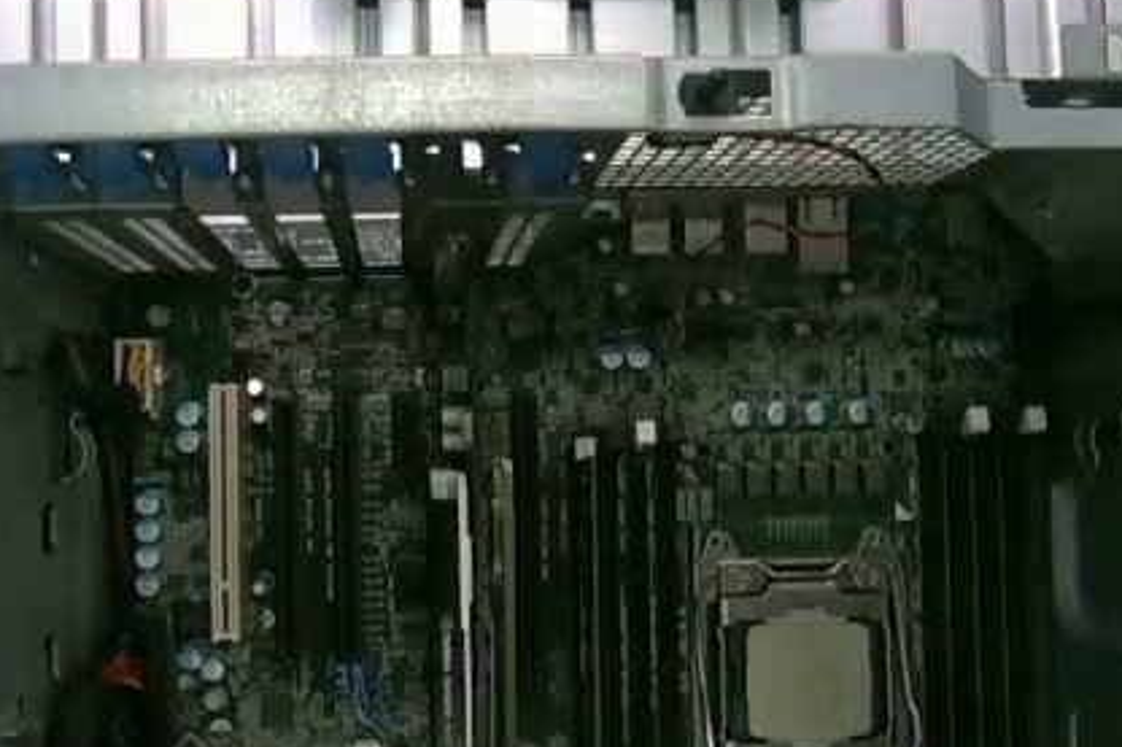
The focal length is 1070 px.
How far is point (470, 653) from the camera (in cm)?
30.0
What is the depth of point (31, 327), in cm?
29.6
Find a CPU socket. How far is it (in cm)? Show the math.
Location: (810, 678)
Opposite edges: (705, 683), (907, 672)
Size in the image = sqrt((907 - 705)^2 + (683 - 672)^2) = 202 px
Real size: about 7.1 cm
Distance = focal length * real size / size in the image = 1070 * 7.1 / 202 = 37.6 cm
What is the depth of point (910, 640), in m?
0.37
